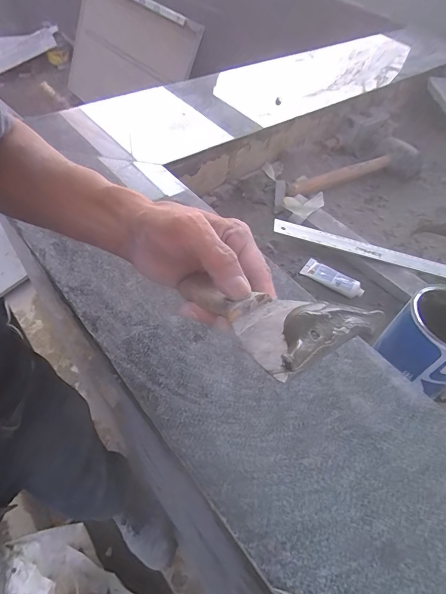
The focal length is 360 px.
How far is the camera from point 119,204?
30.1cm

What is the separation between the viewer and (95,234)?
0.318m

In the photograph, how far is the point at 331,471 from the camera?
298mm

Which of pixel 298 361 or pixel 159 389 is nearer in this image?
pixel 298 361

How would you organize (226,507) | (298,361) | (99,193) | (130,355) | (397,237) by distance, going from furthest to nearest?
(397,237)
(130,355)
(99,193)
(226,507)
(298,361)

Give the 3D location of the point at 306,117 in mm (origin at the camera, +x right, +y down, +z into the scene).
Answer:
(175, -377, 751)

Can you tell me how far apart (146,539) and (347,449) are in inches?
37.42

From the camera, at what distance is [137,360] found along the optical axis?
0.345 metres

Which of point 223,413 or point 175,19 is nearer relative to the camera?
point 223,413

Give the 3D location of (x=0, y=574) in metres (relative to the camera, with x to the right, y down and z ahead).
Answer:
(-0.638, 0.798, 1.025)

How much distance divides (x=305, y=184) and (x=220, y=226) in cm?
46.8

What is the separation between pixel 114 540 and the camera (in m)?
1.228

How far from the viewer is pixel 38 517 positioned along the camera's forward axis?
123.4 cm

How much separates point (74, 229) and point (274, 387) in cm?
23.9

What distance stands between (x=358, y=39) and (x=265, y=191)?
598 millimetres

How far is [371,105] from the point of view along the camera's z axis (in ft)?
2.843

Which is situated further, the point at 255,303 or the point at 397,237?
the point at 397,237

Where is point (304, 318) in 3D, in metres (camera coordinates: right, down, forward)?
(0.046, 0.012, 0.199)

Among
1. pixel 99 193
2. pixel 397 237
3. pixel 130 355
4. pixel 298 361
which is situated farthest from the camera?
pixel 397 237

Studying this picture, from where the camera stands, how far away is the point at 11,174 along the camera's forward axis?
1.077 feet

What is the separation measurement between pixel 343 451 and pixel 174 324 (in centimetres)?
19.9

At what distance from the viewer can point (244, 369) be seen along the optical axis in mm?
349

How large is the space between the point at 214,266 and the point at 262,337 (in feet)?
0.210
